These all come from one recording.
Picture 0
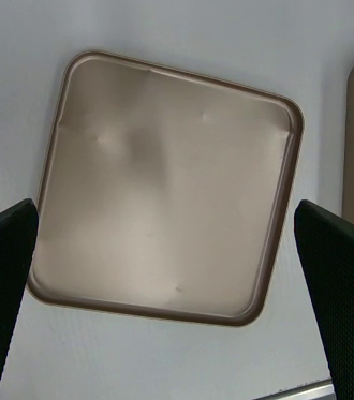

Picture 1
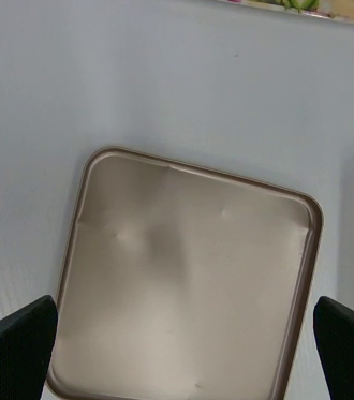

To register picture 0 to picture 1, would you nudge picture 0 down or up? down
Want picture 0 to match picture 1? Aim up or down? up
